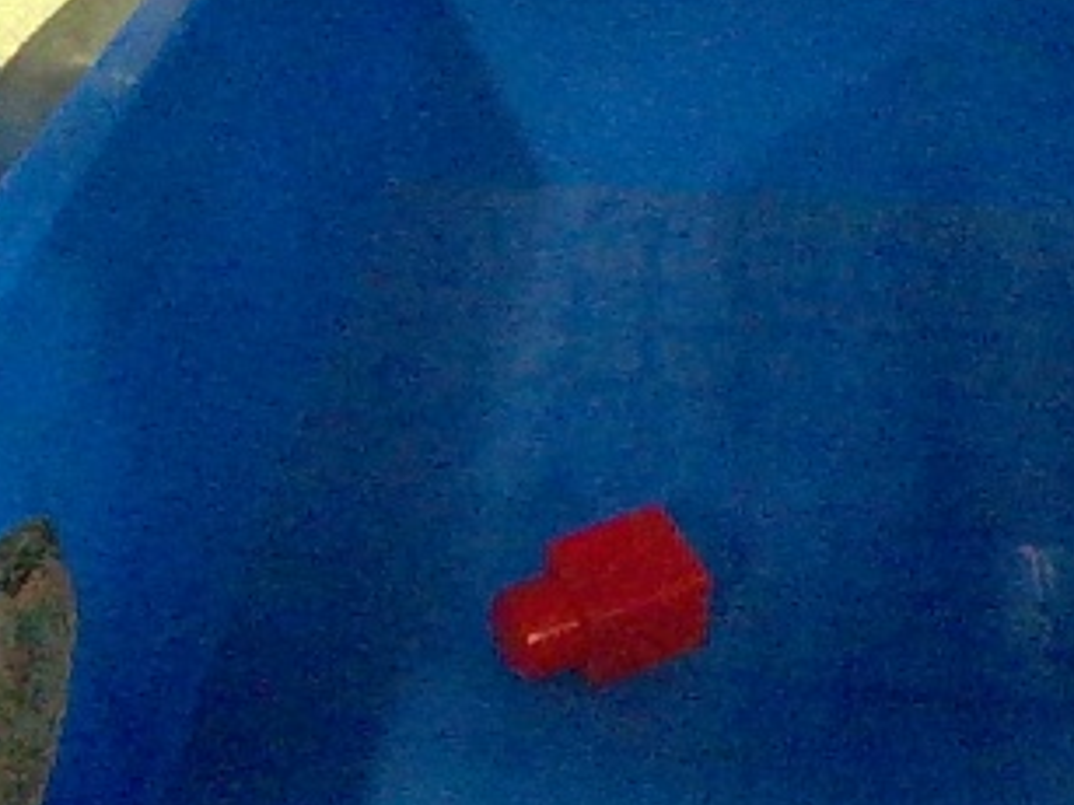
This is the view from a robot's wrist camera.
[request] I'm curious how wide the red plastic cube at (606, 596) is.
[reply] approx. 4.4 cm
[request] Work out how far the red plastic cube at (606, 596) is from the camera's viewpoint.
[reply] approx. 39.4 cm
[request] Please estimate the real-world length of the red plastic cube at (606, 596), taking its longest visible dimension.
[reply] approx. 6.2 cm
